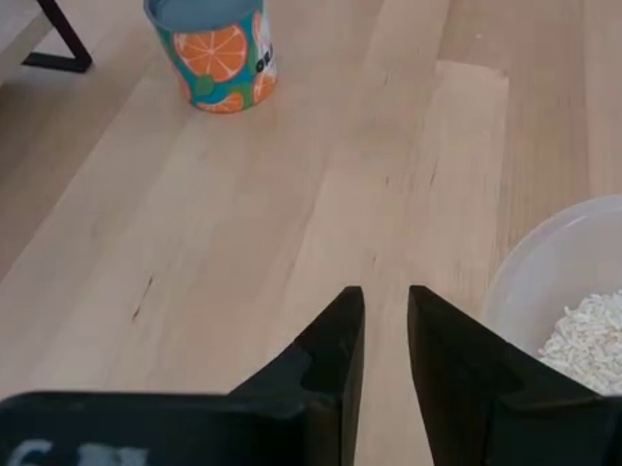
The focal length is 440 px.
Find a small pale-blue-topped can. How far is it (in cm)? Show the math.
Location: (204, 10)
Edge pixels: (166, 50), (268, 32)
Span in the image = √((268 - 166)² + (50 - 32)²) = 104 px
Real span ≈ 5.6 cm
Distance = focal length · real span / span in the image = 440 · 5.6 / 104 = 23.7 cm
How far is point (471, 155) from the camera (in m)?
0.247
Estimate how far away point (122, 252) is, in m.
0.222
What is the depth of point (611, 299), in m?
0.193
